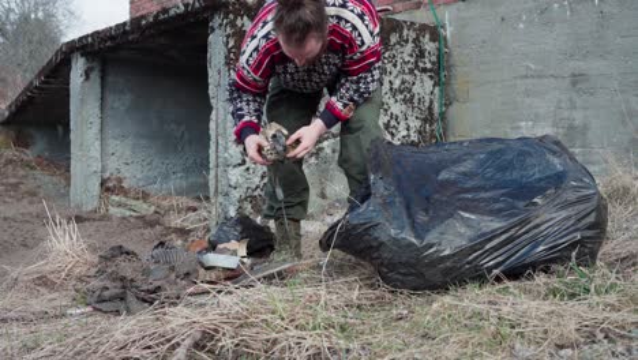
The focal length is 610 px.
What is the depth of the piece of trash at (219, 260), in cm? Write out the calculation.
Edges: (198, 259), (240, 261)
True span ≈ 19.1 cm
Apparent span = √((240 − 198)² + (261 − 259)²) = 42 px
Distance from the camera = focal length × true span / apparent span = 610 × 19.1 / 42 = 277.4 cm
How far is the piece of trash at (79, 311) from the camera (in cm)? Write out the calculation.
Edges: (65, 312), (93, 309)
True span ≈ 11.3 cm
Apparent span = √((93 − 65)² + (312 − 309)²) = 28 px
Distance from the camera = focal length × true span / apparent span = 610 × 11.3 / 28 = 246.2 cm
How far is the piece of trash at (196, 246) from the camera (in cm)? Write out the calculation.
Edges: (188, 248), (208, 242)
True span ≈ 11.4 cm
Apparent span = √((208 − 188)² + (248 − 242)²) = 21 px
Distance from the camera = focal length × true span / apparent span = 610 × 11.4 / 21 = 331.1 cm
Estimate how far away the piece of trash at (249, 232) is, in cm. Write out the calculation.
Edges: (210, 235), (274, 247)
True span ≈ 33.7 cm
Apparent span = √((274 − 210)² + (247 − 235)²) = 65 px
Distance from the camera = focal length × true span / apparent span = 610 × 33.7 / 65 = 316.3 cm
